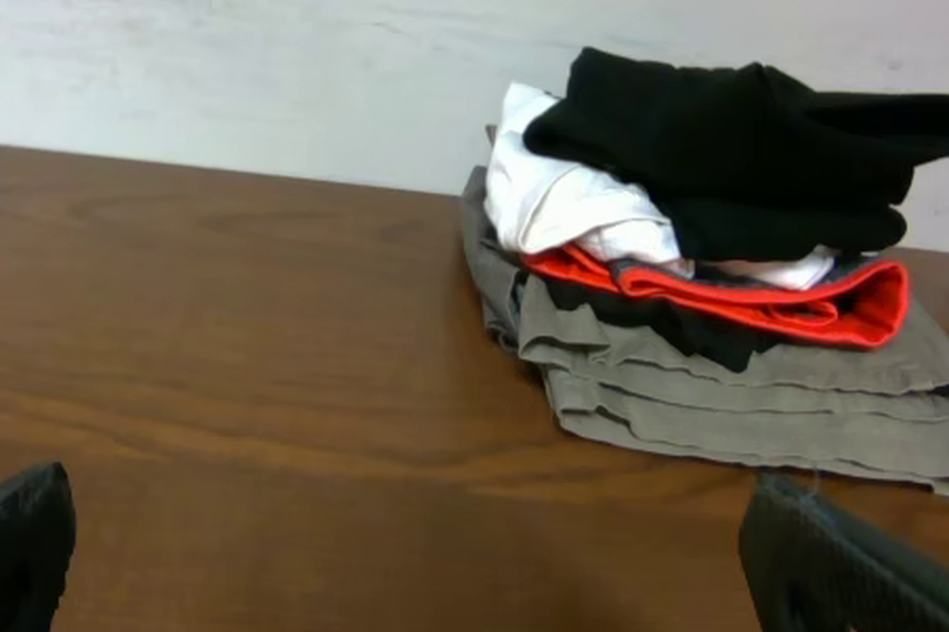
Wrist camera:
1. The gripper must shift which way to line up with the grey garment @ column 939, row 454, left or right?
Right.
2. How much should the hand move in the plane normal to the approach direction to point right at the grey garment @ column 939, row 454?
Right 274 millimeters and down 158 millimeters.
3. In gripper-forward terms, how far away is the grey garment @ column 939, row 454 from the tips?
209 millimeters.
